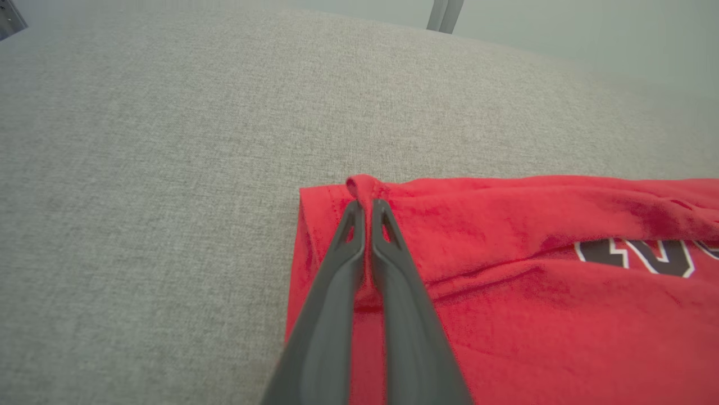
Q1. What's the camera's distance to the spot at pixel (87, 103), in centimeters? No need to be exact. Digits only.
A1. 17

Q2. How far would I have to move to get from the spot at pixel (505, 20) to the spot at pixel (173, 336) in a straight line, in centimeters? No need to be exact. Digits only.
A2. 83

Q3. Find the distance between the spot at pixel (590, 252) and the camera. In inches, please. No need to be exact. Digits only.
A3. 6

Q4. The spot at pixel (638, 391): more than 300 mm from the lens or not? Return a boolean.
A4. False

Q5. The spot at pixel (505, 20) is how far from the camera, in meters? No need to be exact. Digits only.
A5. 0.64

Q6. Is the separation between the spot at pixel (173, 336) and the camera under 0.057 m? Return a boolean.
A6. False

